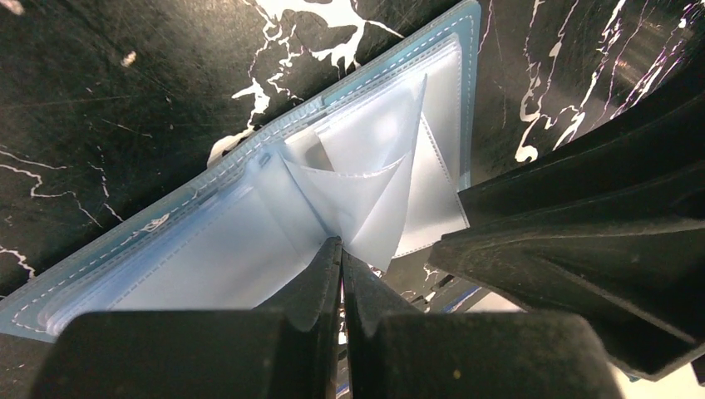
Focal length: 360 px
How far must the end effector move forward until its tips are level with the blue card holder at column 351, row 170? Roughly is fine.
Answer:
1 cm.
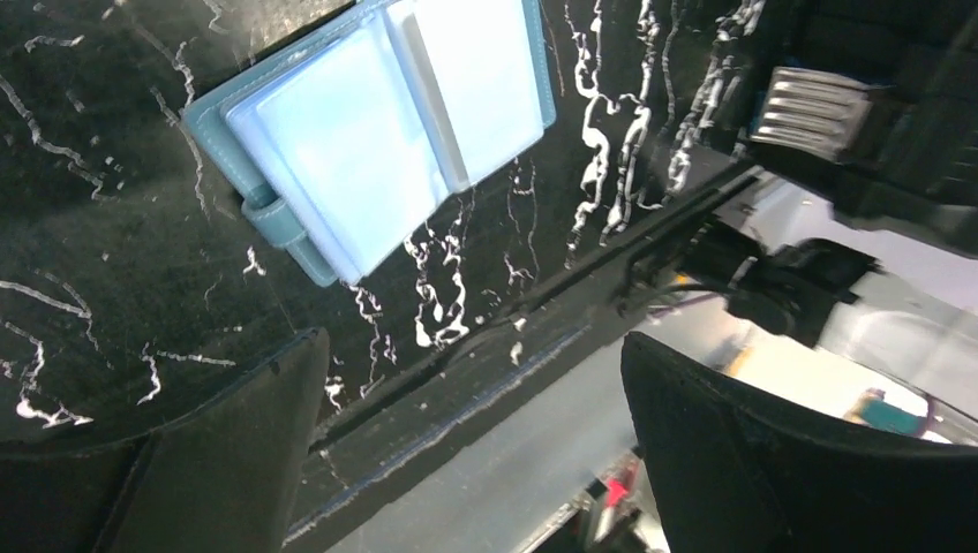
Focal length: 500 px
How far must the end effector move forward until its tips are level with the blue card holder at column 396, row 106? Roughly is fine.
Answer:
11 cm.
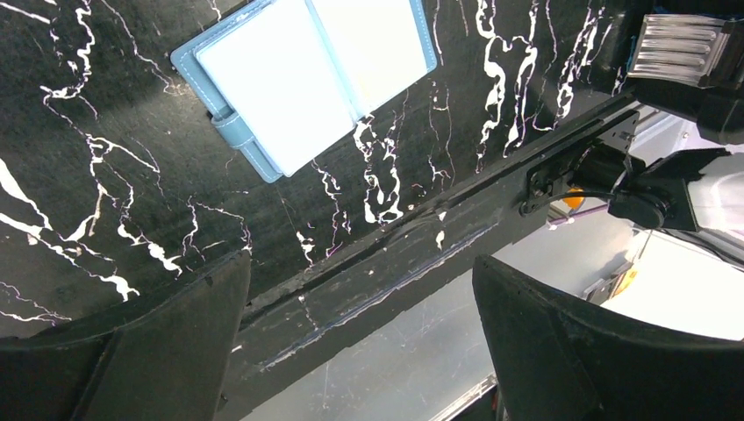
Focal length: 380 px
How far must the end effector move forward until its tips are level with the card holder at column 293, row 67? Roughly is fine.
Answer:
13 cm.
